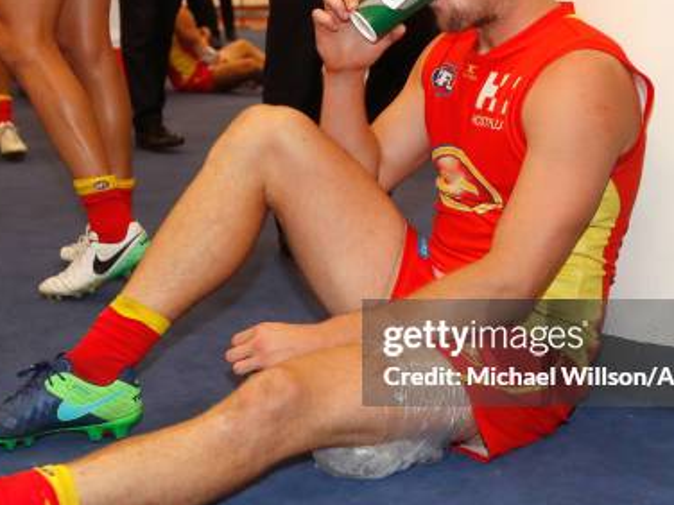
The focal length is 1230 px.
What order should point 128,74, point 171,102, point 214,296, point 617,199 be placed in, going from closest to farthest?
point 617,199, point 214,296, point 128,74, point 171,102

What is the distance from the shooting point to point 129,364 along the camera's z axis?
1.96m

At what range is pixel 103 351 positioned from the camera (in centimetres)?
193

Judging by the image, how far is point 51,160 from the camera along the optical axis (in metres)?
4.62

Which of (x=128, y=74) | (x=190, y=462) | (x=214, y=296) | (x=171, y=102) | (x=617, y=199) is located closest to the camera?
(x=190, y=462)

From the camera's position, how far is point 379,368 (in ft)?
5.67

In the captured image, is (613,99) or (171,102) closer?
(613,99)

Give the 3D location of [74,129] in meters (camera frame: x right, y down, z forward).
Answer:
(-0.58, -0.27, 2.71)

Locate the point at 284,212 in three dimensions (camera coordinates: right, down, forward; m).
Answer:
(-0.08, -0.06, 1.96)

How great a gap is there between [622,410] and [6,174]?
2795 mm

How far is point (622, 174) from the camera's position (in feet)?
6.22

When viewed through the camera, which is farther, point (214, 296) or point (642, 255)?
point (214, 296)

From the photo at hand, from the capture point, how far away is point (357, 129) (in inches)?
84.1

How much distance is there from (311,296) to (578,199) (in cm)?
119

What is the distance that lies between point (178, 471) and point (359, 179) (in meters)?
0.61

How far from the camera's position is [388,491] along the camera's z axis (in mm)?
1805

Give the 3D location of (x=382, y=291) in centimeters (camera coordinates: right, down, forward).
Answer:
(7, 6, 197)

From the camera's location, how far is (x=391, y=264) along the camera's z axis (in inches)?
77.7

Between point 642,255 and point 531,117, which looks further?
point 642,255

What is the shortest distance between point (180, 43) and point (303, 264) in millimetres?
5076

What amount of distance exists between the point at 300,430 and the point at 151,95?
11.1 feet

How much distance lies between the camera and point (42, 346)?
96.8 inches

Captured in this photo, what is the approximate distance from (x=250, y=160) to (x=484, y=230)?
390 mm
